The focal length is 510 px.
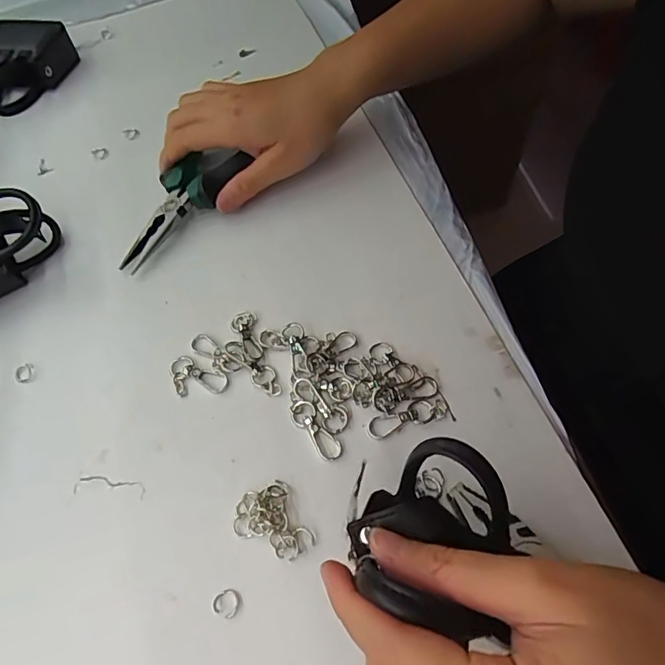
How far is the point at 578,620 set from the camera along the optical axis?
0.486 ft

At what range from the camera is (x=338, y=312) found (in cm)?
33.4

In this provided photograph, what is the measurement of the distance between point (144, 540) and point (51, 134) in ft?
1.172

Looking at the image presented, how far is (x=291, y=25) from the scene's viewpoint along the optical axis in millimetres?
517

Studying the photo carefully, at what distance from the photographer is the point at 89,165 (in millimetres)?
430

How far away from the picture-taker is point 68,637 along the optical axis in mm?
252

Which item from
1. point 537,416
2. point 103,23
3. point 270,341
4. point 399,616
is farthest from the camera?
point 103,23

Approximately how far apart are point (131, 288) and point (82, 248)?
0.059 metres

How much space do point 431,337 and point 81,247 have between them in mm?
266

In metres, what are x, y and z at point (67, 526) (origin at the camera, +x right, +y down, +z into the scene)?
(-0.145, 0.106, 0.277)

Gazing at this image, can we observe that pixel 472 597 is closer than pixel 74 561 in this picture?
Yes

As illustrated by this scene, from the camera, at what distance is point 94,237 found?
386 millimetres

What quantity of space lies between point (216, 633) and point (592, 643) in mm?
180

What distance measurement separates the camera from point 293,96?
14.06 inches

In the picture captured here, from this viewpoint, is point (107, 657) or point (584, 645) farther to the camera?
point (107, 657)

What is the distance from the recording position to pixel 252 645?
0.249 meters

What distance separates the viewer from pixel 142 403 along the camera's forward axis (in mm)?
315

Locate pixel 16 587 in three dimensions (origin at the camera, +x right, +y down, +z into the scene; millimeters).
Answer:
(-164, 132, 262)

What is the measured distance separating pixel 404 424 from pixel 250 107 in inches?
9.50

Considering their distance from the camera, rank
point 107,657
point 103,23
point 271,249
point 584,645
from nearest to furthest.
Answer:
point 584,645
point 107,657
point 271,249
point 103,23

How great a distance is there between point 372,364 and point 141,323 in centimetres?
16.0

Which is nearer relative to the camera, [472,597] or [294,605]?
[472,597]

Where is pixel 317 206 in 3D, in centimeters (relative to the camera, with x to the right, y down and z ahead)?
(-1.1, -9.6, 38.4)
